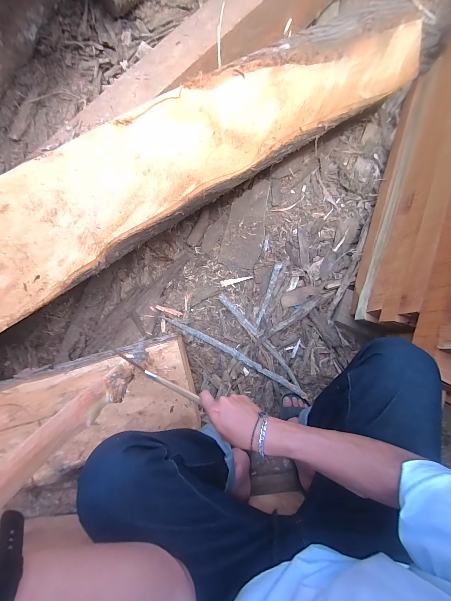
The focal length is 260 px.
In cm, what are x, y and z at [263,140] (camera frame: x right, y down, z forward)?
(11.3, -47.3, 76.2)

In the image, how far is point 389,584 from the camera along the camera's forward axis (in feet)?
0.885

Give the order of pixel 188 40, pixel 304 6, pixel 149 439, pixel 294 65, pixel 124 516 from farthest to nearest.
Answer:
pixel 304 6 → pixel 188 40 → pixel 294 65 → pixel 149 439 → pixel 124 516

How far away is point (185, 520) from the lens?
37.9cm

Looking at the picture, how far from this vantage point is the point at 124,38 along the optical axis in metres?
1.049

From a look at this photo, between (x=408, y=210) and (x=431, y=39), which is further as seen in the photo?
(x=431, y=39)

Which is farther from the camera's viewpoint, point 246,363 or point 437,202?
point 246,363

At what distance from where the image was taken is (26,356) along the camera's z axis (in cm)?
92.0

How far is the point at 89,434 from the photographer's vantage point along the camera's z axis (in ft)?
2.226

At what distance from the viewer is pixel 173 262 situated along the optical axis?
95.1 centimetres

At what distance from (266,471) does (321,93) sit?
1121 millimetres

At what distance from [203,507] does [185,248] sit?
2.580ft

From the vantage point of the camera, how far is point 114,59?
1040mm

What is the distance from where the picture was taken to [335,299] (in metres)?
0.913

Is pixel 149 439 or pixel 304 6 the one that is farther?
pixel 304 6

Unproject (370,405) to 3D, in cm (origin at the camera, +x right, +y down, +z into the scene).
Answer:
(23.8, 17.2, 42.5)

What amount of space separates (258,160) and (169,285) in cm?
50.2

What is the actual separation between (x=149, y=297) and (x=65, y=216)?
355 mm

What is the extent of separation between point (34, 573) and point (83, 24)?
1.587 metres

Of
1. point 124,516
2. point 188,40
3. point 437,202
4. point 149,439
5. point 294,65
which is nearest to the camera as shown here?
point 124,516

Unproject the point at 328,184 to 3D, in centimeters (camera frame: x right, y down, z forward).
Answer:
(40.1, -45.2, 100.6)

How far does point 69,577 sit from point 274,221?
0.983 meters

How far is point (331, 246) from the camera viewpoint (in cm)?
95.8
